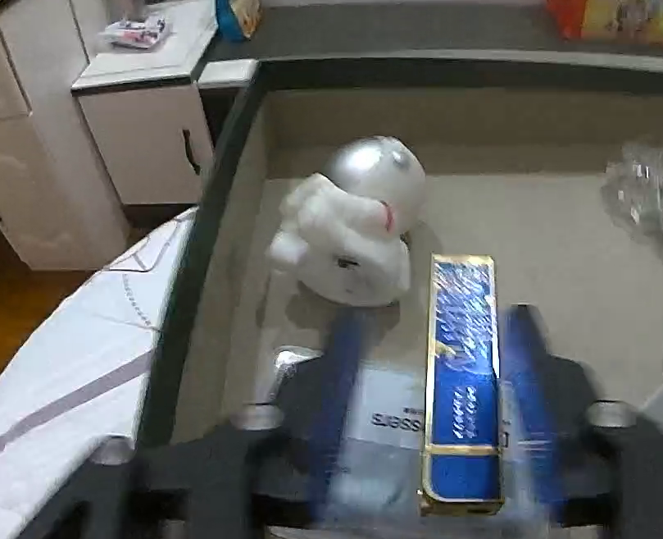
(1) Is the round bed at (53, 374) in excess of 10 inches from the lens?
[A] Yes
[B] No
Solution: [B] No
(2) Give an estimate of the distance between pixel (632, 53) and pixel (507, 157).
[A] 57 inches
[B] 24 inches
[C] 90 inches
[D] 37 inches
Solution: [D] 37 inches
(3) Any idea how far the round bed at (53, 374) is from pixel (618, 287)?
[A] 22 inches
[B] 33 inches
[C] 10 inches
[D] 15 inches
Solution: [C] 10 inches
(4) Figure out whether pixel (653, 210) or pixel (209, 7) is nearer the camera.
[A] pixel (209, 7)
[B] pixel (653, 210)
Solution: [B] pixel (653, 210)
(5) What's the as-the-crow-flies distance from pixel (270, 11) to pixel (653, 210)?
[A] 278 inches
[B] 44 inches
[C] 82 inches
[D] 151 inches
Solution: [B] 44 inches
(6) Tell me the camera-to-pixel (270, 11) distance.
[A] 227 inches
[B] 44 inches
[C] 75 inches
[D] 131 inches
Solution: [B] 44 inches
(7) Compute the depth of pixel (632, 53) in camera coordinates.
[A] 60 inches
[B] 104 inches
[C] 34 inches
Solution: [C] 34 inches
